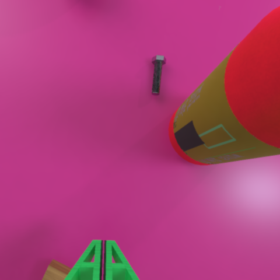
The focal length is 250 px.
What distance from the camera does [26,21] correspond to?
191mm

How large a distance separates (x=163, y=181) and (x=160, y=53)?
9.8cm

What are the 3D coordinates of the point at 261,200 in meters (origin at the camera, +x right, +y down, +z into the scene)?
(0.084, 0.042, 0.190)

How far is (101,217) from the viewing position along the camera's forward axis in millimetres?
175

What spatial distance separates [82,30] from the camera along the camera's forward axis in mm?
195

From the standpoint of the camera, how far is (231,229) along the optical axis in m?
0.184

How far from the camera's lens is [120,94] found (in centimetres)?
19.0

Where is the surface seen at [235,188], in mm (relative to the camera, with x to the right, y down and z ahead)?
(66, 34, 189)

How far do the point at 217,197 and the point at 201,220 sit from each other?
2.0 cm

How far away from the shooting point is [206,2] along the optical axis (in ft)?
0.691

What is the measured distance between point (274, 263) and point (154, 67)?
0.159 meters

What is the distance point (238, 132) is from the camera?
0.103m

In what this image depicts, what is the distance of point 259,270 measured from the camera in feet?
0.598
